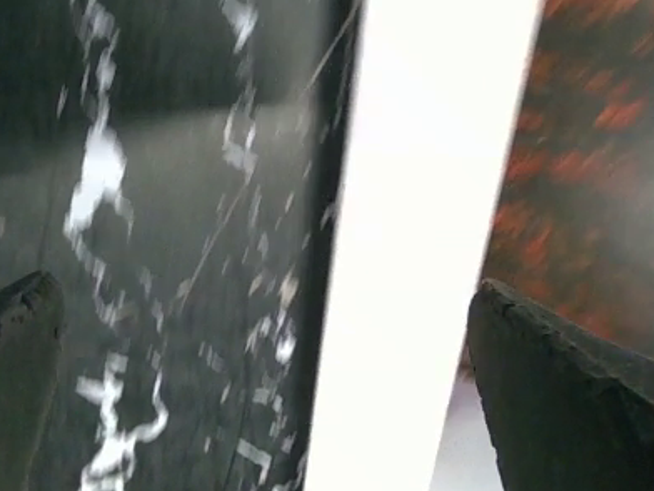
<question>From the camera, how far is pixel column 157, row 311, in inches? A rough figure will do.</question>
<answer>Approx. 8 in.</answer>
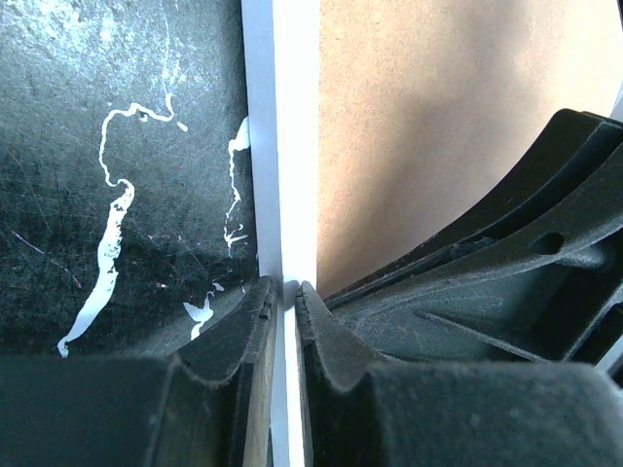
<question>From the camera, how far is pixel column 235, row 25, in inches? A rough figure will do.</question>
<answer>Approx. 4 in.</answer>
